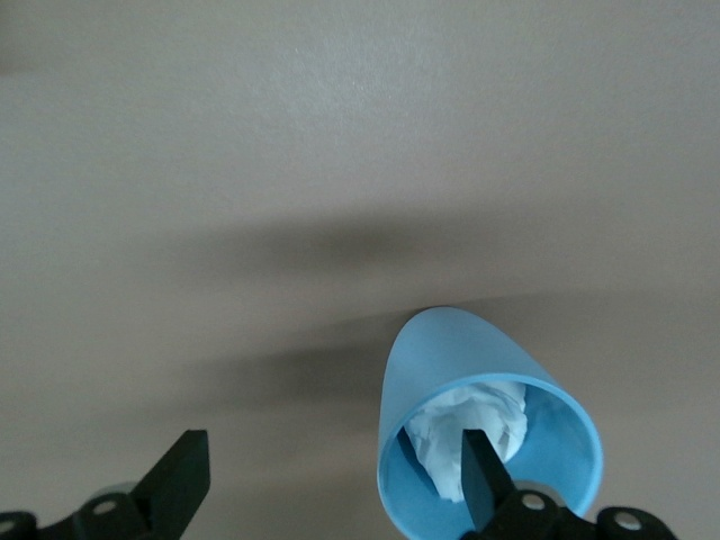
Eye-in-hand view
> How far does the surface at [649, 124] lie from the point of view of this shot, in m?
0.23 m
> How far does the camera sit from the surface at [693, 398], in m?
0.27 m
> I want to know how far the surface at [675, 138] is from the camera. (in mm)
227 mm
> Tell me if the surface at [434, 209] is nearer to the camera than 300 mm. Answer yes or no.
yes
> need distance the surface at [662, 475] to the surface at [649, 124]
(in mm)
221 mm
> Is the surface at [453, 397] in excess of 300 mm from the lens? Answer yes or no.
no
